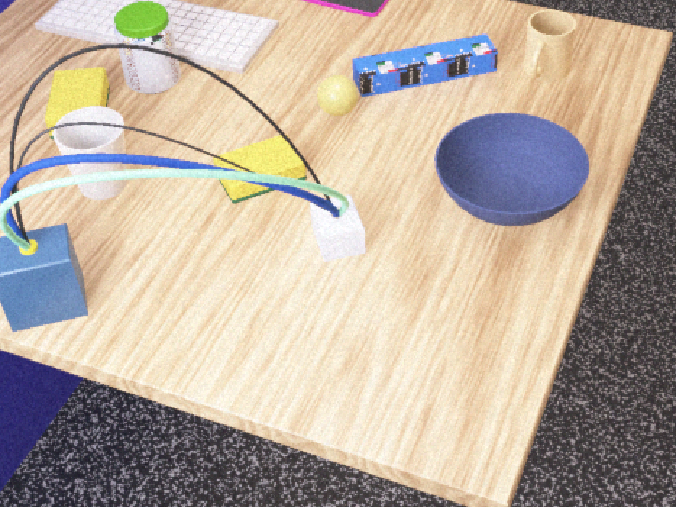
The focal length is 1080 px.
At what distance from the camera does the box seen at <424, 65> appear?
1.52 meters
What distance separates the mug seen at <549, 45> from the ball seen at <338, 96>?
0.31 meters
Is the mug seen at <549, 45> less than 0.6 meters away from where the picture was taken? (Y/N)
N
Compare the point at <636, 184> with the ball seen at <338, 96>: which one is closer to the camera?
The ball seen at <338, 96>
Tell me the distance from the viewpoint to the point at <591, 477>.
2.05 meters
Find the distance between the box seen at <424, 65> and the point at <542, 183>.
0.26 meters
